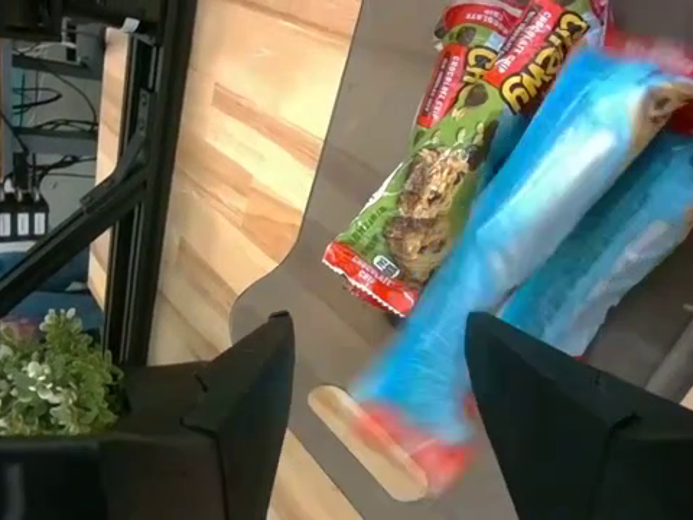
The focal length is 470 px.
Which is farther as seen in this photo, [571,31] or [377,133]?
[377,133]

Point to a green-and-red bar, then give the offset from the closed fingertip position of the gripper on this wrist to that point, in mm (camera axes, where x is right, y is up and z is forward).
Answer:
(428,202), offset (18, 37, 53)

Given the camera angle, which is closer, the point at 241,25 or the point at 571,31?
the point at 571,31

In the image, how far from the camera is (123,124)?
1.371 feet

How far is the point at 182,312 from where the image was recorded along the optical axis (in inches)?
16.20

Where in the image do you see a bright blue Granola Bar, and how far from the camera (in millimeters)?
(537,230), 140 millimeters

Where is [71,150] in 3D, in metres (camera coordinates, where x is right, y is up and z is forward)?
(-0.779, 0.309, 1.323)

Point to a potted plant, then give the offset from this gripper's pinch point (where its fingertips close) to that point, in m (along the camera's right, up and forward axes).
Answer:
[3, 367], offset (-0.197, -0.041, 0.146)

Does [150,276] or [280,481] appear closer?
[280,481]

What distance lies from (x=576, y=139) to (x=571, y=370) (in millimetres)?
77

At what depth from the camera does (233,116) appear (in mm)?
324

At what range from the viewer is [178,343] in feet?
1.392

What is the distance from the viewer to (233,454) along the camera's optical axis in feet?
0.206

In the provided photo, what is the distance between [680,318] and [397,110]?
5.55 inches

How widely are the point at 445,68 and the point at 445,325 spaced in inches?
3.60

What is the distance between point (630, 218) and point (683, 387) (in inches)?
2.45

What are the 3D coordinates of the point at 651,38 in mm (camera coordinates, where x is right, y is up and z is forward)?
(95, 69, 145)

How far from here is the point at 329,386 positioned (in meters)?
0.190

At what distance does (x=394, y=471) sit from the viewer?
16.2 cm

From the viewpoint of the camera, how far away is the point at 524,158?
0.469ft
